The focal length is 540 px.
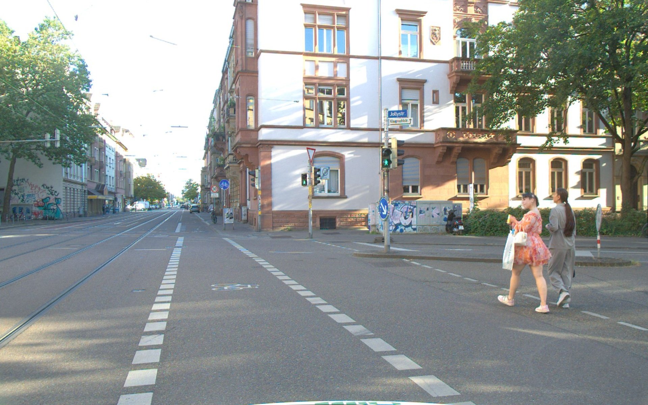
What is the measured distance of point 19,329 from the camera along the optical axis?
23.0 feet

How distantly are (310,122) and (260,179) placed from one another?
7867 mm

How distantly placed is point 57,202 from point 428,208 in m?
47.9

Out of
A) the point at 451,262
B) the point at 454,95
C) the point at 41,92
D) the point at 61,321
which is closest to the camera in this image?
the point at 61,321

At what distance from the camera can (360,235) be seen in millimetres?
27142

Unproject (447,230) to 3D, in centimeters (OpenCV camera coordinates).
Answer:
(612, 156, 2835)

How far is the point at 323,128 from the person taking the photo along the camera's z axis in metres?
31.5

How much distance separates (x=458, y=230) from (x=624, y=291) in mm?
16694

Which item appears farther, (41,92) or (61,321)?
(41,92)

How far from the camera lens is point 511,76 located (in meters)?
26.3

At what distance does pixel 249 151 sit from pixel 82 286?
21.8 meters

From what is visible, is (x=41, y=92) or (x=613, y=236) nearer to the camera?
(x=613, y=236)

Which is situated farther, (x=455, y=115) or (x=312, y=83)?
(x=455, y=115)

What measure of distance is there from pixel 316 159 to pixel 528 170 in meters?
14.1

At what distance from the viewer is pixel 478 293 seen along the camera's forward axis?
373 inches

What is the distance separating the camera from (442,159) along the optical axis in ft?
109

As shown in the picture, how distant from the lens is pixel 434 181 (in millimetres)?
33022

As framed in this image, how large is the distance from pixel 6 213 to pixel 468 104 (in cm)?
4569

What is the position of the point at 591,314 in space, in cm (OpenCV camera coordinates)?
(375, 157, 779)

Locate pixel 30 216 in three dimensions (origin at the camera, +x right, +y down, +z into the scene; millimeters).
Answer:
(-32546, 1764, 59385)

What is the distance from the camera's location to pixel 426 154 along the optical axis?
3293 centimetres

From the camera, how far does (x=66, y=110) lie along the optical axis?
2108 inches

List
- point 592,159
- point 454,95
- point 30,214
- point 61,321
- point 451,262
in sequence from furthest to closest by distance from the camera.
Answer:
1. point 30,214
2. point 592,159
3. point 454,95
4. point 451,262
5. point 61,321
